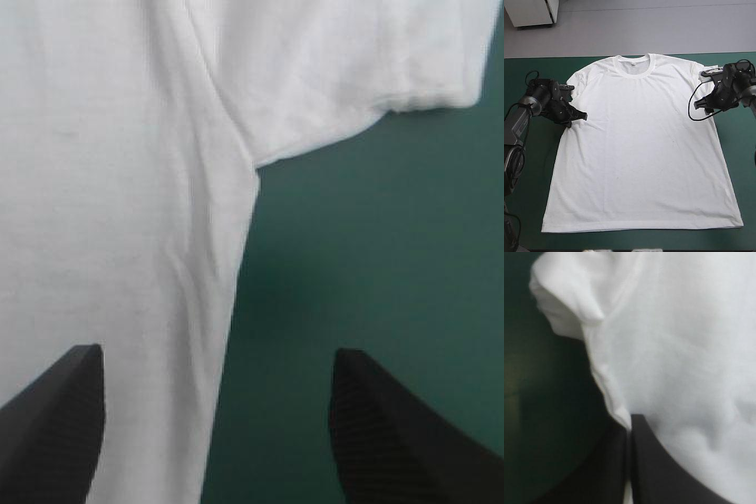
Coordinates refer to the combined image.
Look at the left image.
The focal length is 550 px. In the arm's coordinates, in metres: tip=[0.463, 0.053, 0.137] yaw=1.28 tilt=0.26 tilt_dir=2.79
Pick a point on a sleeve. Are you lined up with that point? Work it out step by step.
Sleeve: at (380, 56)
Going straight down, the gripper lands at: (212, 321)
Offset right in the image ~ 0.051 m
Offset up in the image ~ 0.086 m
Image right, in the arm's axes = (cos(yaw), sin(yaw)) = (cos(1.28), sin(1.28)) = (0.287, 0.958)
Image up, in the arm's axes = (-sin(yaw), cos(yaw)) = (-0.958, 0.287)
Move = offset right * image right + offset up * image up = 0.051 * (0.287, 0.958) + 0.086 * (-0.958, 0.287) = (-0.068, 0.074) m
Target = tip + move = (0.463, 0.053) + (-0.068, 0.074) = (0.395, 0.127) m
Distance to move = sqrt((-0.068)**2 + 0.074**2) = 0.100 m
Lined up (within 0.02 m)? 0.100 >= 0.02, so no
